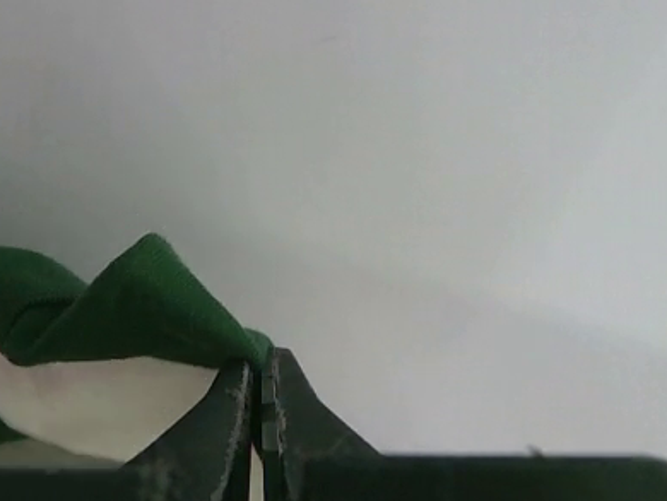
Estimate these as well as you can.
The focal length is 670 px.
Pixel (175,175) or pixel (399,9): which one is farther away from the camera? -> Pixel (175,175).
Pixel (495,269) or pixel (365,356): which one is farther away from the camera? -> Pixel (365,356).
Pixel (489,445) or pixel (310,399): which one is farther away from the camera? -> Pixel (489,445).
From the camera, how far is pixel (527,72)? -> ~14.1 inches.
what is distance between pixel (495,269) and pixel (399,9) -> ~8.2 inches.
